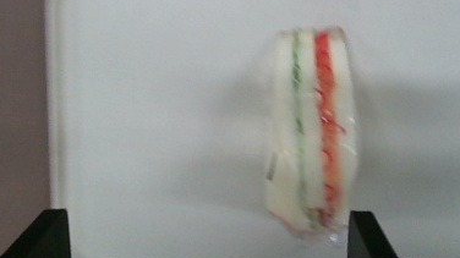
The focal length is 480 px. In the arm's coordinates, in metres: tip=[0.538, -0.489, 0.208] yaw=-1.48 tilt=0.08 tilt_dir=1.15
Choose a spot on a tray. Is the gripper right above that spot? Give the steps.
Tray: at (159, 51)
Spot straight below the gripper: (249, 98)
Error right in the image ~ -0.069 m
Error up in the image ~ 0.037 m
Image right, in the arm's axes = (cos(yaw), sin(yaw)) = (cos(-1.48), sin(-1.48)) = (0.091, -0.996)
Image up, in the arm's axes = (-sin(yaw), cos(yaw)) = (0.996, 0.091)
Move = error right * image right + error up * image up = -0.069 * (0.091, -0.996) + 0.037 * (0.996, 0.091) = (0.031, 0.072) m
Target = tip + move = (0.538, -0.489) + (0.031, 0.072) = (0.569, -0.417) m
Distance to move = sqrt(0.031**2 + 0.072**2) = 0.078 m
Lined up (within 0.02 m)? 0.078 >= 0.02, so no
